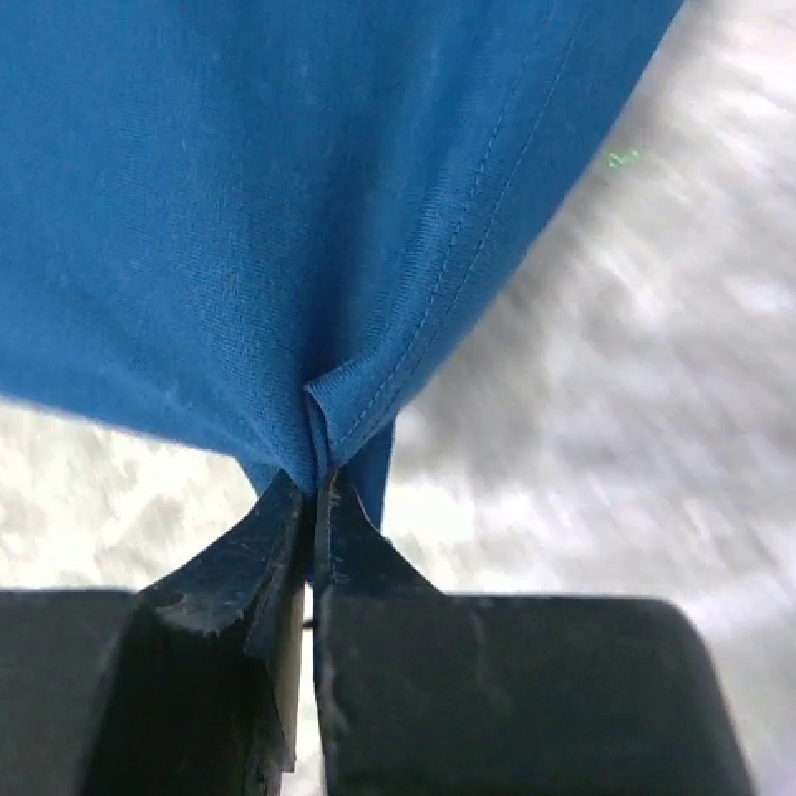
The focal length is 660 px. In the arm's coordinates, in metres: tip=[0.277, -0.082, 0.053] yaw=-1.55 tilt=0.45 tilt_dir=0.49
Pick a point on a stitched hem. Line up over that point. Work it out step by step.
Stitched hem: pixel (458, 251)
Where the gripper would land: (355, 389)
Offset right in the image ≈ 0.027 m
Offset up in the image ≈ 0.045 m
Image right, in the arm's axes = (cos(yaw), sin(yaw)) = (cos(-1.55), sin(-1.55)) = (0.021, -1.000)
Image up, in the arm's axes = (-sin(yaw), cos(yaw)) = (1.000, 0.021)
Move = offset right × image right + offset up × image up = 0.027 × (0.021, -1.000) + 0.045 × (1.000, 0.021) = (0.046, -0.026) m
Goal = tip + move = (0.277, -0.082) + (0.046, -0.026) = (0.323, -0.108) m
Length of the move = √(0.046² + (-0.026)²) = 0.053 m
Lined up before the move (within 0.02 m)? 0.053 ≥ 0.02, so no
